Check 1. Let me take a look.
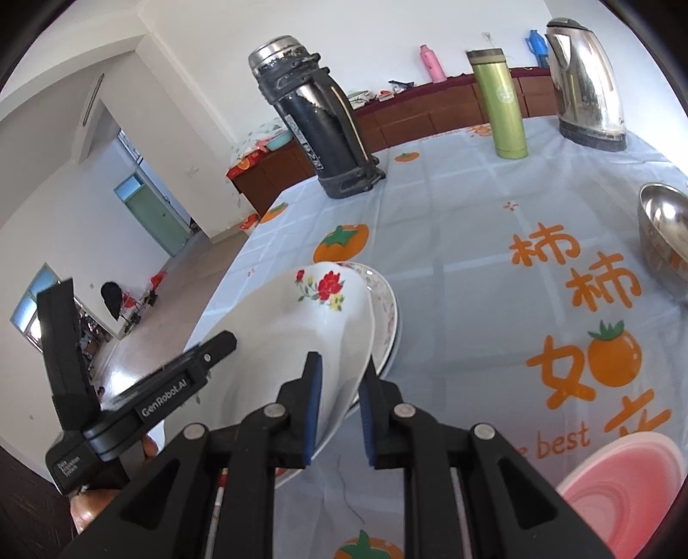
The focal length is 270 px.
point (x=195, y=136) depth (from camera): 245 centimeters
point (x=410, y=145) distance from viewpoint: 52 centimeters
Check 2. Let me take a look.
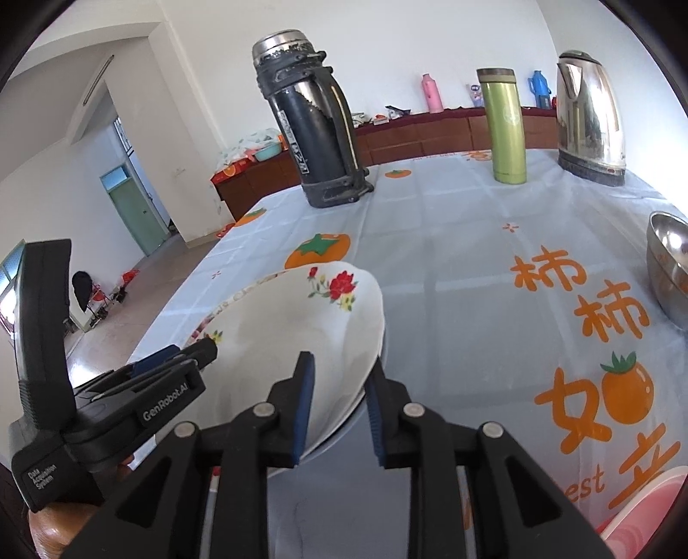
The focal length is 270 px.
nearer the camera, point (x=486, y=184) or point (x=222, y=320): point (x=222, y=320)
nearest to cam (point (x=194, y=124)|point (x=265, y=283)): point (x=265, y=283)
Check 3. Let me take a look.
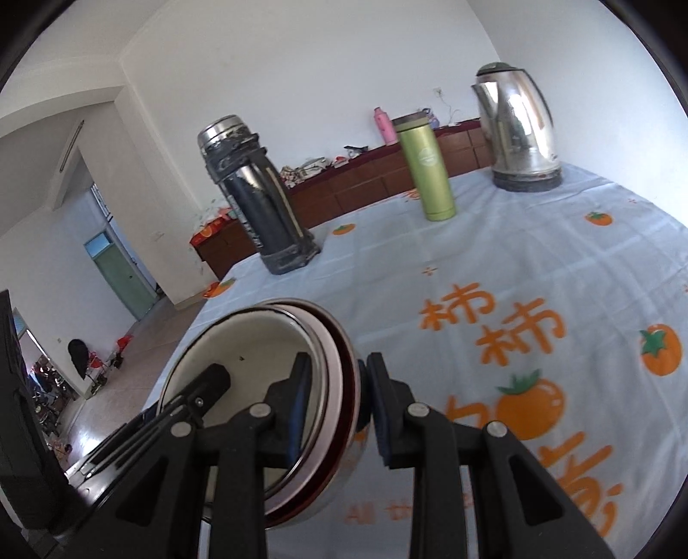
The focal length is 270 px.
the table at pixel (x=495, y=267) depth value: 26 centimeters
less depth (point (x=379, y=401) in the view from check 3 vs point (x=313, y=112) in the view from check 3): point (x=379, y=401) in the view from check 3
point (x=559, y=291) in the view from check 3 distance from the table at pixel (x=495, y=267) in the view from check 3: 9 centimeters
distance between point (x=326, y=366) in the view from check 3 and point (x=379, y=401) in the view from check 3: 3 centimeters
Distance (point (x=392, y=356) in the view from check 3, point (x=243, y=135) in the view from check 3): 43 centimeters
